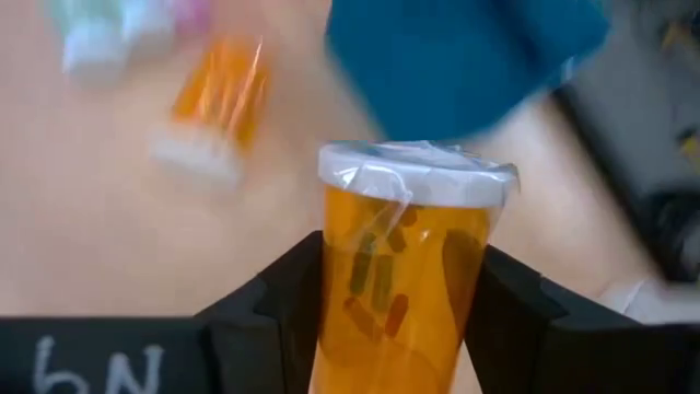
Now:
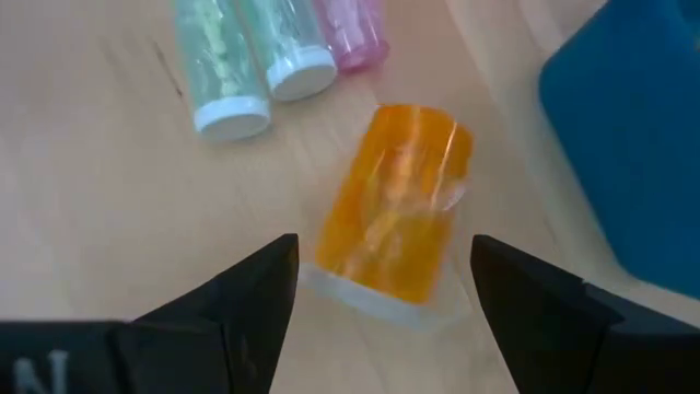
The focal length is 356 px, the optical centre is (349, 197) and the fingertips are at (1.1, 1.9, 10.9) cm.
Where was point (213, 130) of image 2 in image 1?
[78, 70]
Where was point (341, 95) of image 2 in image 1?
[178, 57]
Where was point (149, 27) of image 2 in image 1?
out of view
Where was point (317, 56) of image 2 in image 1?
[158, 20]
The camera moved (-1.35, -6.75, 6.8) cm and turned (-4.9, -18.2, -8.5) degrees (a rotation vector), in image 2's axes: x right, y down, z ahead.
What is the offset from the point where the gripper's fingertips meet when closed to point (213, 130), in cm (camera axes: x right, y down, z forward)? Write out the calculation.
Same point in image 1: (78, 70)
Lens distortion: small
Corrected for the turn = (78, 70) rotated by (4.9, 18.2, 8.5) degrees = (239, 31)
Disparity in y = 31 − 130 = -99 px
Pixels from centre = 31 − 197 = -166 px
Depth = (focal length × move down − pixels from centre × move ahead) ÷ disparity = (356 × (-6.75) − (-166) × 6.8) ÷ (-99) = (-2403 − (-1128.8)) ÷ (-99) = -1274.2 ÷ (-99) = 12.9 cm
Right of the camera = (x − centre x) × depth ÷ focal length = (213 − 349) × 12.9 ÷ 356 = -4.9 cm
Down from the camera = (y − centre y) × depth ÷ focal length = (130 − 197) × 12.9 ÷ 356 = -2.4 cm
Offset = (right, down, depth) − fingertips = (-4.9, -2.4, 12.9) − (1.1, 1.9, 10.9) = (-6.0, -4.3, 2.0) cm
Would closing now pinch that exact spot? no
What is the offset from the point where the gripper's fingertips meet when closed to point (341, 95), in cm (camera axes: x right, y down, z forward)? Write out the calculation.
Same point in image 1: (178, 57)
Lens distortion: small
Corrected for the turn = (178, 57) rotated by (4.9, 18.2, 8.5) degrees = (321, 19)
Disparity in y = 19 − 95 = -76 px
Pixels from centre = 19 − 197 = -178 px
Depth = (focal length × move down − pixels from centre × move ahead) ÷ disparity = (356 × (-6.75) − (-178) × 6.8) ÷ (-76) = (-2403 − (-1210.4)) ÷ (-76) = -1192.6 ÷ (-76) = 15.7 cm
Right of the camera = (x − centre x) × depth ÷ focal length = (341 − 349) × 15.7 ÷ 356 = -0.4 cm
Down from the camera = (y − centre y) × depth ÷ focal length = (95 − 197) × 15.7 ÷ 356 = -4.5 cm
Offset = (right, down, depth) − fingertips = (-0.4, -4.5, 15.7) − (1.1, 1.9, 10.9) = (-1.5, -6.4, 4.8) cm
Would closing now pinch that exact spot? no
